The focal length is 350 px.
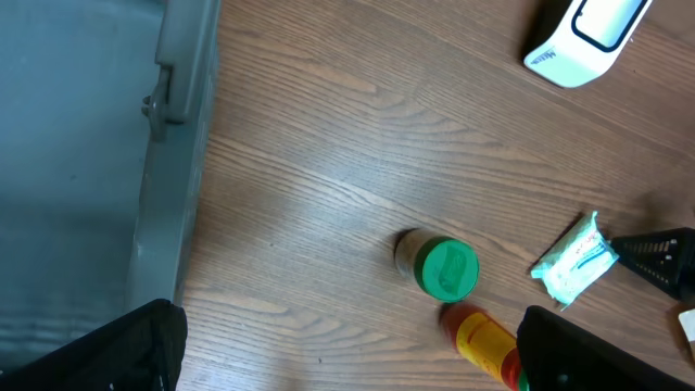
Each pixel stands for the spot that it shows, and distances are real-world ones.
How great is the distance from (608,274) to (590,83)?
0.28m

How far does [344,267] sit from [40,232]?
32.0 centimetres

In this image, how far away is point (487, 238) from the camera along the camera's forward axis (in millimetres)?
468

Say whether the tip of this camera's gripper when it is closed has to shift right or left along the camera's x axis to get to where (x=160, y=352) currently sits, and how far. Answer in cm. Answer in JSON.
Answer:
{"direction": "left", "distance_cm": 4.6}

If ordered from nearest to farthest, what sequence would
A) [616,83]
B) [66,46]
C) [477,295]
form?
[66,46] < [477,295] < [616,83]

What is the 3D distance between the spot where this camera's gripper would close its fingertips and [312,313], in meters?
0.35

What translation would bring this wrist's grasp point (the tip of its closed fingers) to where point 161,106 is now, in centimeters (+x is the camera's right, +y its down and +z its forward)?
(-11.1, -8.7, 11.3)

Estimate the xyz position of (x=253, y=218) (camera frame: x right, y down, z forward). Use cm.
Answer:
(-10.9, 2.5, 40.2)

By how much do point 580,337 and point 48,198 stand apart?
17.79 inches

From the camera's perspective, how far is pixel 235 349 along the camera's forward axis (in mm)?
405

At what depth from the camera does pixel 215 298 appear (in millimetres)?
397

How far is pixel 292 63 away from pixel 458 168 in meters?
0.24

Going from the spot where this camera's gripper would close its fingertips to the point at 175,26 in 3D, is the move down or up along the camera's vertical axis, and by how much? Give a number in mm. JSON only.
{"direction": "up", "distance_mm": 132}

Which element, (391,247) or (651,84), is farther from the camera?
(651,84)

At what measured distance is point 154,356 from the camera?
0.281ft

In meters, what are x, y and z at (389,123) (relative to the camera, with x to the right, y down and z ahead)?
(0.049, -0.090, 0.432)

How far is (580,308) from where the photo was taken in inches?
19.92

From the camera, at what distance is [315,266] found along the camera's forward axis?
42.0cm

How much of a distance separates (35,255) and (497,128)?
0.55 m

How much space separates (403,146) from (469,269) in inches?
6.53

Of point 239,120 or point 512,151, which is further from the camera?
point 512,151

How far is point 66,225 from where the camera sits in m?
0.36

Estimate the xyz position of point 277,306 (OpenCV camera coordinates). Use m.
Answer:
(-0.084, 0.129, 0.413)

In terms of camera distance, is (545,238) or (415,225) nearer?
(415,225)

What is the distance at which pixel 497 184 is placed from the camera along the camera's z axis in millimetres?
468

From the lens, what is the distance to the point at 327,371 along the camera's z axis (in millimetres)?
430

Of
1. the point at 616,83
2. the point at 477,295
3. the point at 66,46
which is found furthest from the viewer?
the point at 616,83
